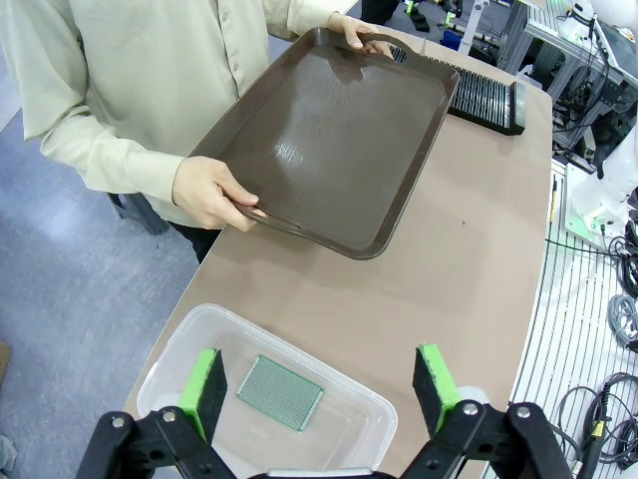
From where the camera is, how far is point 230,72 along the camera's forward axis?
53.5cm

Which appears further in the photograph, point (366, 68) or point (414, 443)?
point (366, 68)

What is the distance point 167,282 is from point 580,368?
1.548 meters

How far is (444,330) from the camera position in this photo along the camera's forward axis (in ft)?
1.893

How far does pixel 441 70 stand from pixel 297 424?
616 millimetres

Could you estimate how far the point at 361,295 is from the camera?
0.601 m

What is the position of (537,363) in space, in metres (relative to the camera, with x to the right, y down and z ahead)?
(0.490, 0.267, 0.674)

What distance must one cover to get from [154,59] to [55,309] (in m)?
1.569

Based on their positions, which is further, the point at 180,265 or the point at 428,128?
the point at 180,265

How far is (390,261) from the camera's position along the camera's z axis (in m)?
0.626

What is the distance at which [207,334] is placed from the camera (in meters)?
0.545

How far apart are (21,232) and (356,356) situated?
6.846 ft

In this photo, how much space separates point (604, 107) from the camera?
1656 mm

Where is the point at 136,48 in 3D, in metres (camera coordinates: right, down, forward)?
(-0.250, -0.267, 0.396)

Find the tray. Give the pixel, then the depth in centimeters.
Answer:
(329, 140), 50.3 centimeters

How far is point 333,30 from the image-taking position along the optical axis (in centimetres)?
57.2

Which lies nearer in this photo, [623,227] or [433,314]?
[433,314]

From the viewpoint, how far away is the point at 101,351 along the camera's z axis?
4.441 ft
